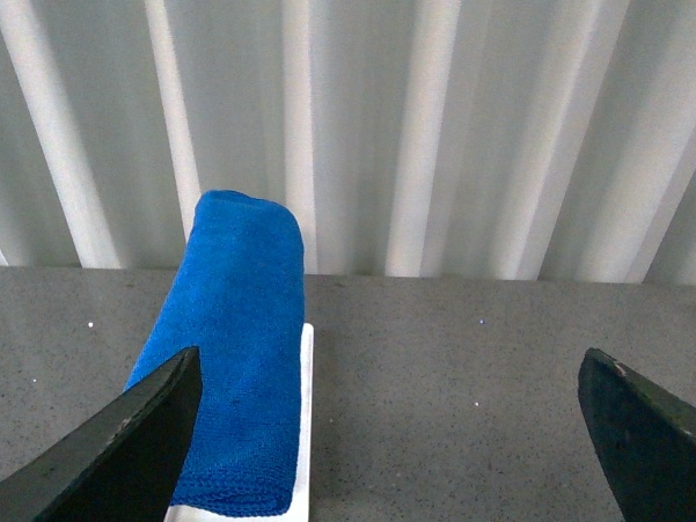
**For this image, is the spot at pixel (26, 355) less than 31cm away from the camera? Format: JSON**
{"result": false}

**For this image, is the spot at pixel (430, 304) less than 30cm away from the camera? Format: JSON**
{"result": false}

**For this image, is the spot at pixel (184, 210) less than 97cm away from the camera? Format: JSON**
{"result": true}

**For this image, is the spot at pixel (155, 424) less than 14cm away from the camera? Format: JSON**
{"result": true}

**For this image, is the spot at pixel (616, 9) less than 92cm away from the camera? Format: JSON**
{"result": true}

**For this image, is the spot at pixel (671, 212) less than 33cm away from the camera? Format: JSON**
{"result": false}

**Tell me how far into the scene the spot at pixel (546, 85) sits, measured from the camera. Measure in centimeters. No need to be exact. Format: JSON**
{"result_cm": 56}

